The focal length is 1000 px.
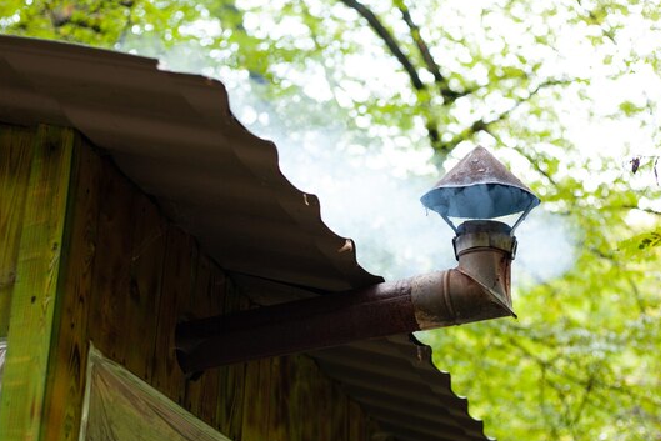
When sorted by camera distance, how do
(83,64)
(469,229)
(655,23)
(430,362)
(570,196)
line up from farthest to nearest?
(570,196) → (655,23) → (430,362) → (469,229) → (83,64)

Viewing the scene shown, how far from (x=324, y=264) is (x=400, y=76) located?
10.0 metres

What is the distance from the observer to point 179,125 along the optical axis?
361 centimetres

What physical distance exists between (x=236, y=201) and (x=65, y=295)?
852 millimetres

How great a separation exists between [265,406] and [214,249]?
3.36 ft

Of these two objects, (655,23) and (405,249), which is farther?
(405,249)

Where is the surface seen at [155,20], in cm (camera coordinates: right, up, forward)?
(-231, 264, 1313)

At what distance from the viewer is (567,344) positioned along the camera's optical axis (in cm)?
1293

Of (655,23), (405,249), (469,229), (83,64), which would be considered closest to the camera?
(83,64)

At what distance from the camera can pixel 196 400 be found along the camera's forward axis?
15.3 ft

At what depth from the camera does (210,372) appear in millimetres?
4802

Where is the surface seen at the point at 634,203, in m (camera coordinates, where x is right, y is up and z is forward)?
(3.54, 0.20, 11.64)

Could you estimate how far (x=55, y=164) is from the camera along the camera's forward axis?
3.84m

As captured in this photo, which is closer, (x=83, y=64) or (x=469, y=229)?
(x=83, y=64)

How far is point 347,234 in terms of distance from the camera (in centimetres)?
1425

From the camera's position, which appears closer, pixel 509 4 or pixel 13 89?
pixel 13 89

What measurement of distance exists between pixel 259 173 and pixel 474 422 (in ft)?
9.01

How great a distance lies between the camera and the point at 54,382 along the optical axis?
11.5 feet

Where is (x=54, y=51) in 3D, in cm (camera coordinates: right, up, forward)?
(-93, 57, 334)

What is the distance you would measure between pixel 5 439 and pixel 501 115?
10.5 meters

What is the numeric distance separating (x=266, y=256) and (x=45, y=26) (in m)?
8.33

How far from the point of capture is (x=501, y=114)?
43.3 ft

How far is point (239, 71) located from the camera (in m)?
14.4
